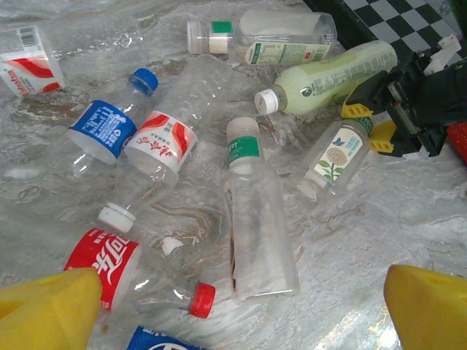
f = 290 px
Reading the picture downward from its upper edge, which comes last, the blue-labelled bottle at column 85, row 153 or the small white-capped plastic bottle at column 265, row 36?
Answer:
the blue-labelled bottle
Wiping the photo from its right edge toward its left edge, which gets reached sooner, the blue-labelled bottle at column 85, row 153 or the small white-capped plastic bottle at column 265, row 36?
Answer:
the small white-capped plastic bottle
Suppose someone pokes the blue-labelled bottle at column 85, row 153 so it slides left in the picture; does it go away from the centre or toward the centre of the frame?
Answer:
away from the centre
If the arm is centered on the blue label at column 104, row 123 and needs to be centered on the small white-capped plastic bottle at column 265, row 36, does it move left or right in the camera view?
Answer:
right
